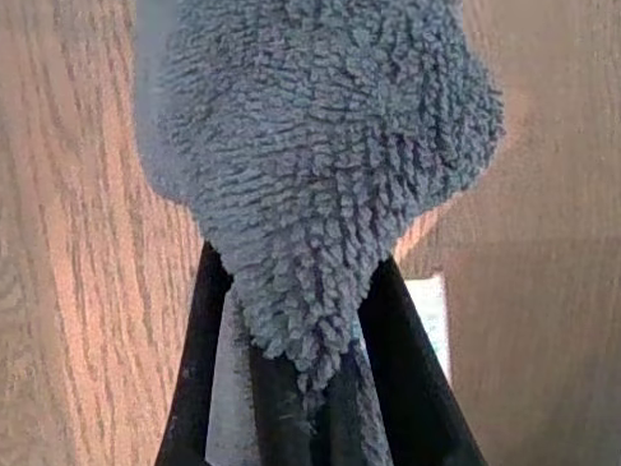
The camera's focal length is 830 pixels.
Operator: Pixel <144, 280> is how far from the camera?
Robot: 0.491 meters
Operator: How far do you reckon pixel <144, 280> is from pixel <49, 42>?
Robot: 0.147 meters
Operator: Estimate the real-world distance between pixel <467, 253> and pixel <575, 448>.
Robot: 0.165 meters
